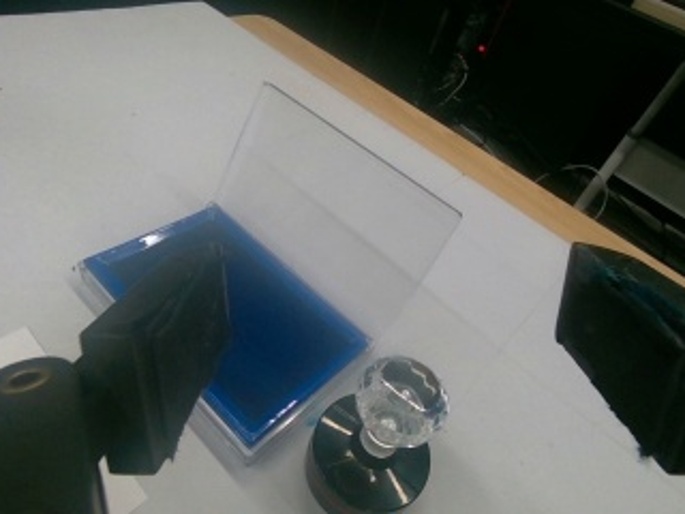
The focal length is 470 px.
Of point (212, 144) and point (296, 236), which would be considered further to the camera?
point (212, 144)

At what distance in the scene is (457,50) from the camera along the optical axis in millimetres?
1812

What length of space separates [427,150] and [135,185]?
25.7 cm

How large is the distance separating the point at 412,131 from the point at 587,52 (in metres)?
1.41

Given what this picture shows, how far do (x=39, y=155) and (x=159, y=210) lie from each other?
3.64 inches

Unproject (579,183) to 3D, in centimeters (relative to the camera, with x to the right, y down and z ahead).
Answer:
(86.7, -27.1, 167.1)

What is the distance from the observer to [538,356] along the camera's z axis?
0.29 meters

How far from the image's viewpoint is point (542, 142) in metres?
1.77

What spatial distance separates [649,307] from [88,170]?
0.33 m

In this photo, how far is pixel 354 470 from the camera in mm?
190

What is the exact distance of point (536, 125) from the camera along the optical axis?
1.78 m

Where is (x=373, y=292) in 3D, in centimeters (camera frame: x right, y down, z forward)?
(1.7, 1.9, 25.7)

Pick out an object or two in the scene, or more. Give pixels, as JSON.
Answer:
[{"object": "stamp", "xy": [375, 440]}]

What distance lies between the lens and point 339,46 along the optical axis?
149.9 cm

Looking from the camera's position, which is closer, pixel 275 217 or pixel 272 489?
pixel 272 489

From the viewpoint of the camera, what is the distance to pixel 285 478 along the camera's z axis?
0.20m

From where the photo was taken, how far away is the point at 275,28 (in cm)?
60.7

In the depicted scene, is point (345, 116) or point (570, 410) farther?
point (345, 116)
